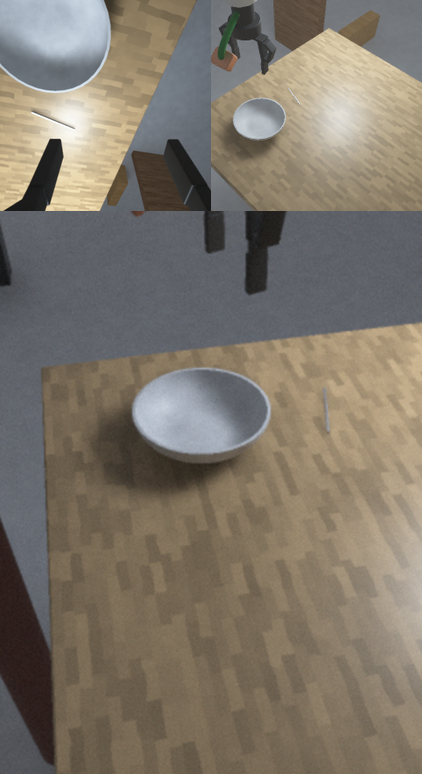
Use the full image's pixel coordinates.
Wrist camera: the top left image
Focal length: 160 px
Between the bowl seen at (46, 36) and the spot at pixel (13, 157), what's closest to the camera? the bowl seen at (46, 36)
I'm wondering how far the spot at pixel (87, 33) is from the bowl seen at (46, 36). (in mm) ~53 millimetres
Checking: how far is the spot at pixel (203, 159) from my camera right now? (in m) ~1.750 metres
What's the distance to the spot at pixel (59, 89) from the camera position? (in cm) ~20.4 centimetres
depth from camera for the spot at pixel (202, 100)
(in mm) ~1350 millimetres
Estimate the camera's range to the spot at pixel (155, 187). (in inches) ~51.2 inches
